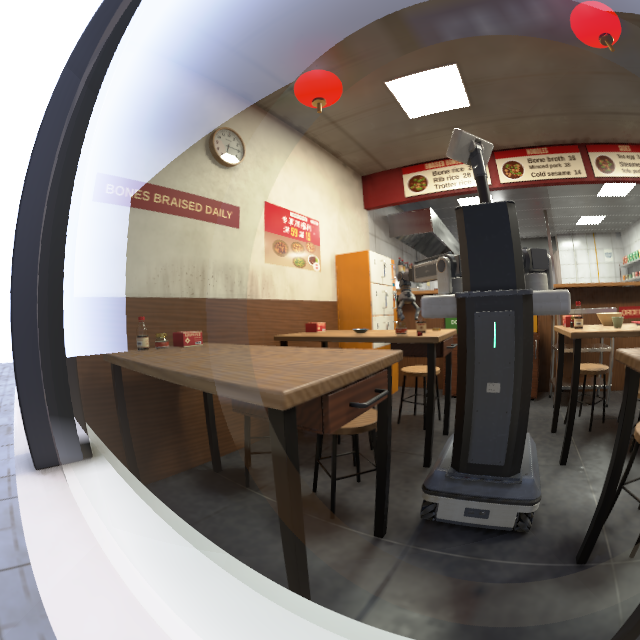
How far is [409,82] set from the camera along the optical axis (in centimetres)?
173.4

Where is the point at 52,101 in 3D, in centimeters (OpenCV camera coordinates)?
(-24.6, -20.1, 15.1)

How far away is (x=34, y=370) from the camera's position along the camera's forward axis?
0.167m

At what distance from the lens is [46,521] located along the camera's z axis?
10.4 centimetres

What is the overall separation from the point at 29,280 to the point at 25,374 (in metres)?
0.075

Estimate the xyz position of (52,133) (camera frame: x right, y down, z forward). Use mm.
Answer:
(-238, -166, 161)

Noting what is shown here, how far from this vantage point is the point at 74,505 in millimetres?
130

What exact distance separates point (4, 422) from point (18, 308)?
10.628 feet

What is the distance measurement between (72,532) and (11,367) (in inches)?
317.87

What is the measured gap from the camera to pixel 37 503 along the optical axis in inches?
4.60

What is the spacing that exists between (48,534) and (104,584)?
0.196 feet

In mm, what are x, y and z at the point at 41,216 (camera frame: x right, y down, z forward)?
(-230, -86, 169)

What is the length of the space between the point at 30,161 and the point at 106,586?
0.304 m

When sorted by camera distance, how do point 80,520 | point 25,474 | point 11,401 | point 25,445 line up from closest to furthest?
point 80,520
point 25,474
point 25,445
point 11,401

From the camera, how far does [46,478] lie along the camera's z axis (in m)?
0.149

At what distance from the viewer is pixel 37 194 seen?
6.38 inches

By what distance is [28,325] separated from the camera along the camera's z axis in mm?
164

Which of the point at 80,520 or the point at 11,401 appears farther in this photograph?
the point at 11,401

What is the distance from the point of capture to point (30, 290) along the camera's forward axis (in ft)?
0.544

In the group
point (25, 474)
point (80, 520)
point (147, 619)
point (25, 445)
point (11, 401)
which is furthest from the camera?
point (11, 401)

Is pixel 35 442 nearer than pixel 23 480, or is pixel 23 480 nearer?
pixel 23 480

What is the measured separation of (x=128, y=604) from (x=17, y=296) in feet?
0.740

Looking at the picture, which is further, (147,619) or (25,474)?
(25,474)
